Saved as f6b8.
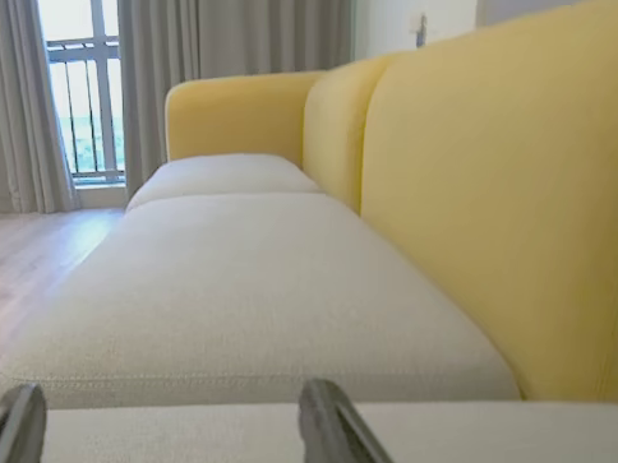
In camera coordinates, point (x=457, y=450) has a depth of 399 mm.
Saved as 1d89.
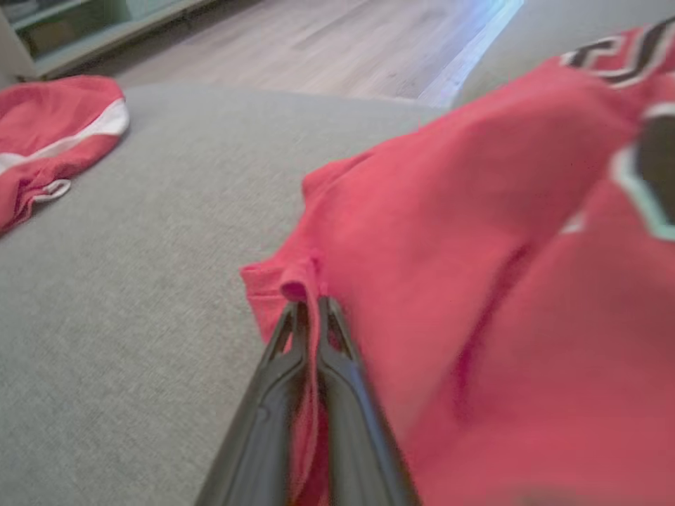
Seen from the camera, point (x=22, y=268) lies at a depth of 188 mm.
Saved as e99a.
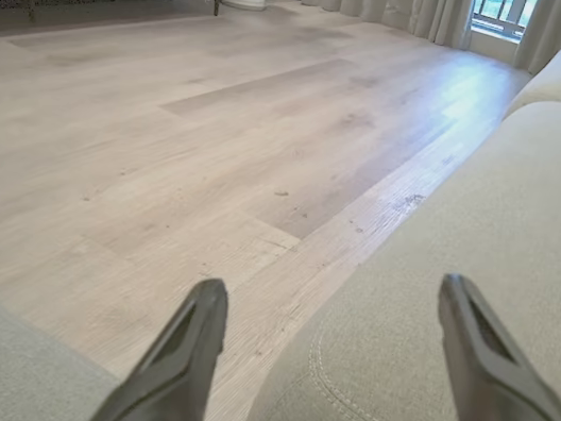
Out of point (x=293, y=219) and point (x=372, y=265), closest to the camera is point (x=372, y=265).
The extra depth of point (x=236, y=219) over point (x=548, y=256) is 655 mm.
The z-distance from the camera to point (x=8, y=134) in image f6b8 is 3541 mm.
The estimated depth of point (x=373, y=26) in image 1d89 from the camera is 1634 mm.
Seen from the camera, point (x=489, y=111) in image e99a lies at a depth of 2233 mm.
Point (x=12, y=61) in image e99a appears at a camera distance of 1819 mm.
